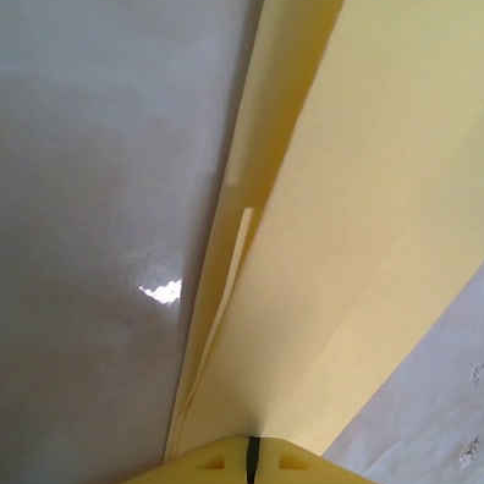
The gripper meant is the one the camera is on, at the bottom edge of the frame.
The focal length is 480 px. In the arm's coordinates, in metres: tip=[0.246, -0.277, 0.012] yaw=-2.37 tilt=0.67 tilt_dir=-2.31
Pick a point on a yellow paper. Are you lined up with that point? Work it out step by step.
Yellow paper: at (402, 177)
Going straight down, the gripper lands at: (243, 458)
Gap right in the picture ≈ 0.037 m
Gap up in the picture ≈ 0.051 m
Picture right, in the arm's axes = (cos(yaw), sin(yaw)) = (cos(-2.37), sin(-2.37)) = (-0.717, -0.697)
Picture up, in the arm's axes = (-sin(yaw), cos(yaw)) = (0.697, -0.717)
Move = gap right * picture right + gap up * picture up = 0.037 * (-0.717, -0.697) + 0.051 * (0.697, -0.717) = (0.009, -0.062) m
Goal = tip + move = (0.246, -0.277) + (0.009, -0.062) = (0.255, -0.339) m
Distance to move = sqrt(0.009^2 + (-0.062)^2) = 0.063 m
Lined up (within 0.02 m)? 0.063 >= 0.02, so no
